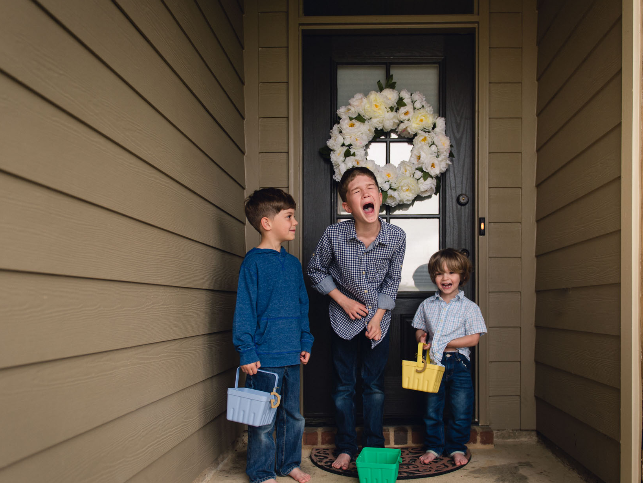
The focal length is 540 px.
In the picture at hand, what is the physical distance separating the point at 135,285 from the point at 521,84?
2335 mm

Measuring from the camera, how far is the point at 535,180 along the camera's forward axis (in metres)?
2.91

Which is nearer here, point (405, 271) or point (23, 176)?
point (23, 176)

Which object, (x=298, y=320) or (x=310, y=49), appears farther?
(x=310, y=49)

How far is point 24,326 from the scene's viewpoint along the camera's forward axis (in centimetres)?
111

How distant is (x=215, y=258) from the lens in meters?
2.42

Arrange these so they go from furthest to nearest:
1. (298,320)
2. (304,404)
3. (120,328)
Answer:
(304,404)
(298,320)
(120,328)

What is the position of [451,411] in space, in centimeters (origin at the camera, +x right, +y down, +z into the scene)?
(63, 82, 258)

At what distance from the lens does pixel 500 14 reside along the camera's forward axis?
2.95 meters

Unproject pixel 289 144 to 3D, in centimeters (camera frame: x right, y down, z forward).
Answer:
(-18, -53, 296)

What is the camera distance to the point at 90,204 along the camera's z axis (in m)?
1.38

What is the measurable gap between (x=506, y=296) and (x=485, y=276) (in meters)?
0.16

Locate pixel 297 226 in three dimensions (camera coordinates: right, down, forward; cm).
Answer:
(-13, -8, 294)

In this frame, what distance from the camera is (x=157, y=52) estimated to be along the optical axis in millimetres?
1818

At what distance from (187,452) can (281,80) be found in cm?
196

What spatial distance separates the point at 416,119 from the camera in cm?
289

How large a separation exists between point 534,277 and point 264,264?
60.8 inches

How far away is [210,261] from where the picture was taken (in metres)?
2.34

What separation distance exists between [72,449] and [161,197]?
0.85 meters

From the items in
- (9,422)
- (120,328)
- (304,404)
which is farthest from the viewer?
(304,404)

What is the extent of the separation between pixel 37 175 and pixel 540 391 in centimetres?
257

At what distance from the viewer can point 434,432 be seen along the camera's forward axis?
256 centimetres
